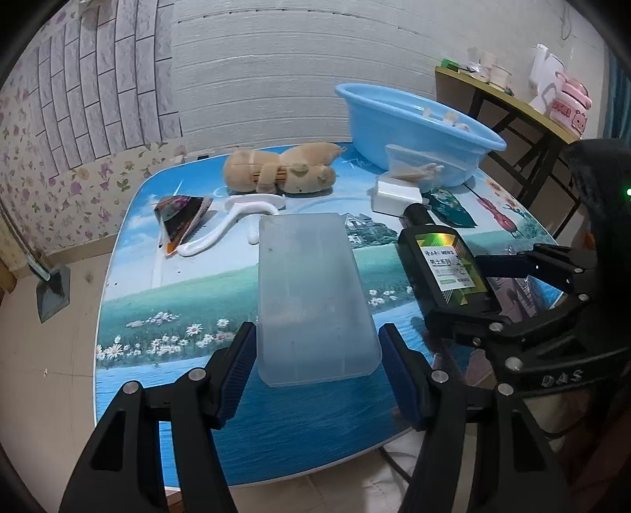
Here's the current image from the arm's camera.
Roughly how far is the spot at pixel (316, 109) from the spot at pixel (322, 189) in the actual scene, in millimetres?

626

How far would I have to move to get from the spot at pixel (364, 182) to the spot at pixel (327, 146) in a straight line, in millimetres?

71

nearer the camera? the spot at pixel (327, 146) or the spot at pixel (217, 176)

spot at pixel (327, 146)

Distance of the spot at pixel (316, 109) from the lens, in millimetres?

683

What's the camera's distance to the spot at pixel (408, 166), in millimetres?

205

